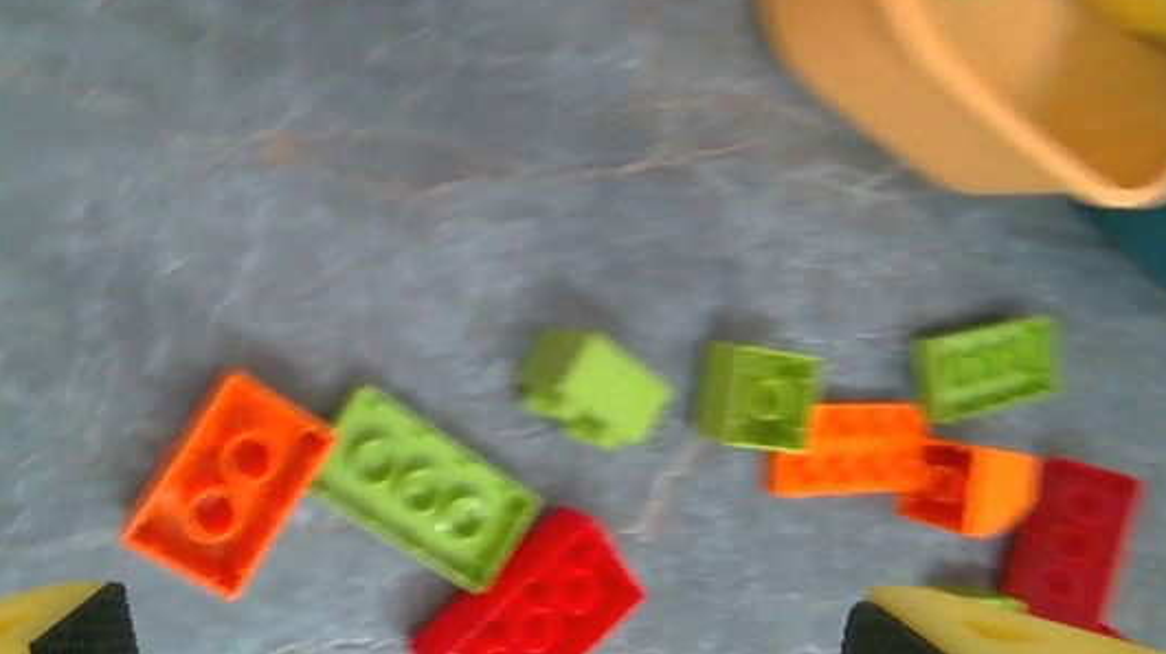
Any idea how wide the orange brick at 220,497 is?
3.3 centimeters.
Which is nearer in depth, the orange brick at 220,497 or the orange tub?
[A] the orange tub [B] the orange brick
[B]
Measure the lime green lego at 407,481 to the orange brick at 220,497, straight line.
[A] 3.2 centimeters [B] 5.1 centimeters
[B]
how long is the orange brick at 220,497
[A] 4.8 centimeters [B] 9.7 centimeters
[A]
